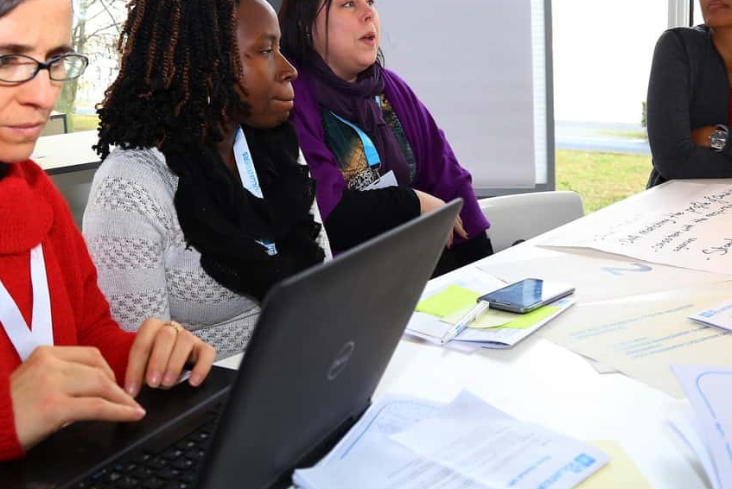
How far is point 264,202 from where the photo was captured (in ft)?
5.55

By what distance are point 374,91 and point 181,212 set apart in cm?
128

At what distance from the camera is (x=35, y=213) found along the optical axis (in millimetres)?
1150

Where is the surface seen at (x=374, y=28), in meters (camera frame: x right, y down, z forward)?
(0.03, -0.70, 2.66)

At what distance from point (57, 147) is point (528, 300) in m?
2.78

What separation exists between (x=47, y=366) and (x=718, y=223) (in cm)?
172

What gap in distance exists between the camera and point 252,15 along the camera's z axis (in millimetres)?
1640

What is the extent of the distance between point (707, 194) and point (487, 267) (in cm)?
101

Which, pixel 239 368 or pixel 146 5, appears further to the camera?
pixel 146 5

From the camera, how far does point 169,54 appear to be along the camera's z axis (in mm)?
1595

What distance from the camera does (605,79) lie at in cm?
408

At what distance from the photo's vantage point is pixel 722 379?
1.02 meters

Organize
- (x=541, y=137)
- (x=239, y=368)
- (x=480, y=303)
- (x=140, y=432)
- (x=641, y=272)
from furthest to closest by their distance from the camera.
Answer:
(x=541, y=137) > (x=641, y=272) > (x=480, y=303) > (x=140, y=432) > (x=239, y=368)

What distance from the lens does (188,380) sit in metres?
1.07

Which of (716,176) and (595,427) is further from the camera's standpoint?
(716,176)

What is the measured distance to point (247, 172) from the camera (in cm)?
172

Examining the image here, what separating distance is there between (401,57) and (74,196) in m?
1.60

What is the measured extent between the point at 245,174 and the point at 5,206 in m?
0.68

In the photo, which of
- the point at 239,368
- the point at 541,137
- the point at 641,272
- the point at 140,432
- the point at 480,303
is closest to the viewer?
the point at 239,368

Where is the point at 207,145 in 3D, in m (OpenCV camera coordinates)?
(-0.32, -0.20, 1.63)

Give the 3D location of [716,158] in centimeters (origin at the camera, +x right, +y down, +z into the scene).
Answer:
(110, -28, 272)

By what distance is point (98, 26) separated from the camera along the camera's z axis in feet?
20.4

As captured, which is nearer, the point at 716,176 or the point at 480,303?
the point at 480,303
